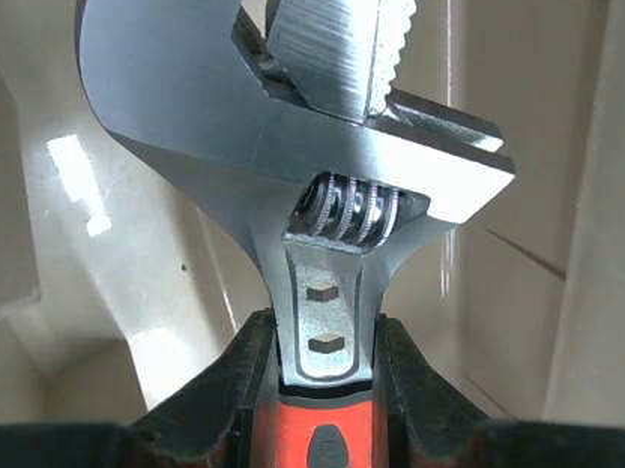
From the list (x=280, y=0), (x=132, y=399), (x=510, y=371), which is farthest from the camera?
(x=510, y=371)

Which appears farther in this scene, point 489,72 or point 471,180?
point 489,72

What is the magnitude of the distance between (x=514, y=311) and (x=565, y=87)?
0.366ft

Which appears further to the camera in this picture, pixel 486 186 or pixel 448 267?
pixel 448 267

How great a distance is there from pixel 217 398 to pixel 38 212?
0.415ft

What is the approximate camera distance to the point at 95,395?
0.684 feet

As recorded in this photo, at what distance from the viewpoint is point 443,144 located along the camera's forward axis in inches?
3.70

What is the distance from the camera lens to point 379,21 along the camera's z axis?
0.256 ft

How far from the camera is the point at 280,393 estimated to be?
137mm

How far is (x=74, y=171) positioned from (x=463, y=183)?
0.135 m

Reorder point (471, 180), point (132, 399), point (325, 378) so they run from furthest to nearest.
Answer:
point (132, 399)
point (325, 378)
point (471, 180)

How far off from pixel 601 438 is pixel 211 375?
0.252 feet

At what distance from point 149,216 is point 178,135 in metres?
0.128

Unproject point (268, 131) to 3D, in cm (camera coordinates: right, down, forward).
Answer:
(-0.6, -1.5, 8.7)

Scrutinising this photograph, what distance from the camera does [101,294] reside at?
21.3cm

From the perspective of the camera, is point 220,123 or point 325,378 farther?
point 325,378

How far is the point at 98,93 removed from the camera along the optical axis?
79mm

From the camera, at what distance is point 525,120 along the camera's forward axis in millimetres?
217

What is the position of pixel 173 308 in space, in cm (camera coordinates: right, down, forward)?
(-5.4, 2.9, 23.1)

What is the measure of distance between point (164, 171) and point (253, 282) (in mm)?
154

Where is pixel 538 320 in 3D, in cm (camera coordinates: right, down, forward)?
(9.9, 3.8, 25.4)

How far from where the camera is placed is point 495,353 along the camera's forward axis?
293 millimetres

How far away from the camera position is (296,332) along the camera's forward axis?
0.126 meters
